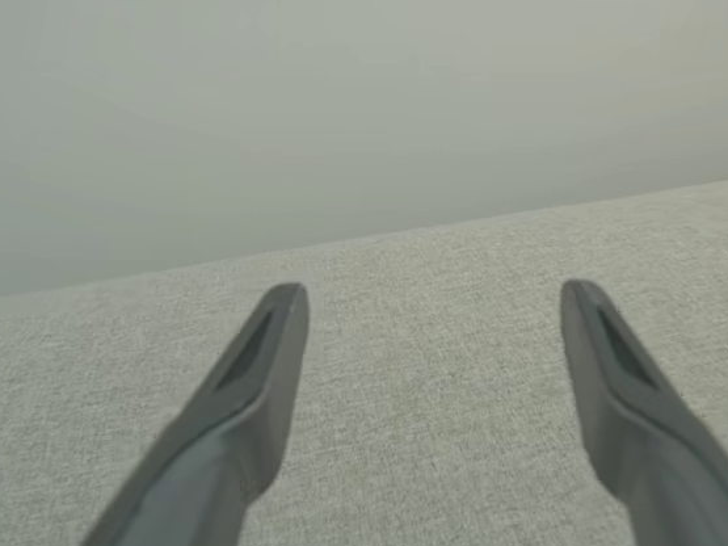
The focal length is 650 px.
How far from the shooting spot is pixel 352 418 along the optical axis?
240 millimetres

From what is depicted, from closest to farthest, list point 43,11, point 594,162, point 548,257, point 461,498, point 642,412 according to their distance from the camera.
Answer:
point 642,412 < point 461,498 < point 548,257 < point 43,11 < point 594,162

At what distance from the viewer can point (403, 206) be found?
60.2 centimetres

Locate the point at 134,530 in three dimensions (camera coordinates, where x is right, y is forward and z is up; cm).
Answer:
(-2.3, 6.5, -2.6)

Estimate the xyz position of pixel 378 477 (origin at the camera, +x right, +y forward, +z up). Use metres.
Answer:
(0.005, 0.216, -0.068)

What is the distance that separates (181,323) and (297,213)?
29.6cm

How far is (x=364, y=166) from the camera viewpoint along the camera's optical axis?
0.575m

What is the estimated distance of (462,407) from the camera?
239 millimetres

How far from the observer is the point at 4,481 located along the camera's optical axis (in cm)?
23.2

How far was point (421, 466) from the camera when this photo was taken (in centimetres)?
21.7

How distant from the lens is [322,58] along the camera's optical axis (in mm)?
519

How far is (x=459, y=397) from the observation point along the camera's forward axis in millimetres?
244

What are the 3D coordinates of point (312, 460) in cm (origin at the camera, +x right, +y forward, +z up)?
(-1.7, 22.6, -6.5)

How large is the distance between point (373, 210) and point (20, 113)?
0.302 m

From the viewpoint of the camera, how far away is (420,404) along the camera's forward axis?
0.242 m

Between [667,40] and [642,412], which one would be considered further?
[667,40]

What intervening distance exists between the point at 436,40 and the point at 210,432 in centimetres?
49.8

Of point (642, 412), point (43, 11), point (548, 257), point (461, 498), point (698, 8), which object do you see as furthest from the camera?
point (698, 8)

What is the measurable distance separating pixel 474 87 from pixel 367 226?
161 millimetres

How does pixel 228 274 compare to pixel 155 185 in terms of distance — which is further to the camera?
pixel 155 185

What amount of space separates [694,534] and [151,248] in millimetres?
581

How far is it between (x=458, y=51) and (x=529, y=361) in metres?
0.351

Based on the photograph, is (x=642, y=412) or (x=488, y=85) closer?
(x=642, y=412)
